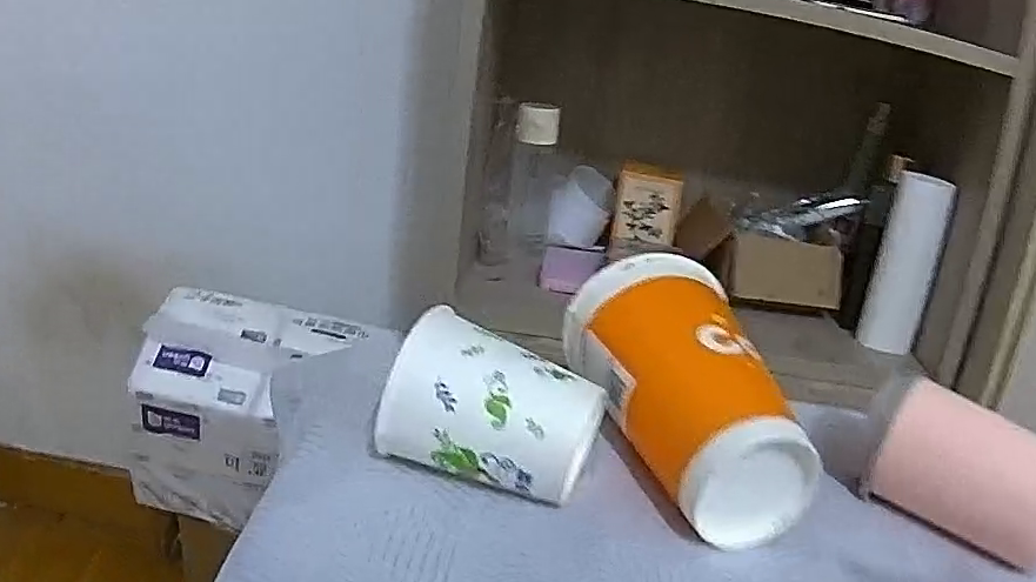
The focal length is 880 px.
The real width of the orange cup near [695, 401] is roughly 6.8 centimetres.
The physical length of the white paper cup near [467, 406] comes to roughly 8.5 centimetres.
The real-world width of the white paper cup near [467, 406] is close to 5.8 centimetres.
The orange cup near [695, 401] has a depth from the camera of 35.9 centimetres.
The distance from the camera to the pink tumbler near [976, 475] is 36.3 centimetres.
